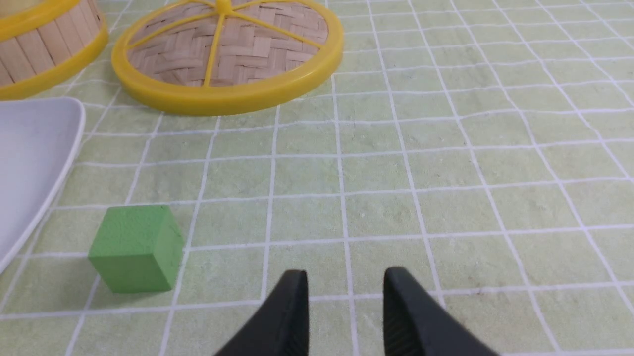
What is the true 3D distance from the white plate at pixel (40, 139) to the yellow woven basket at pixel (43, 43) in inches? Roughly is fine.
~4in.
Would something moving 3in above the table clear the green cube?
Yes.
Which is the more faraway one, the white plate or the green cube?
The white plate.
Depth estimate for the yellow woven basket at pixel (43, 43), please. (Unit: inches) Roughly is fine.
~16in.
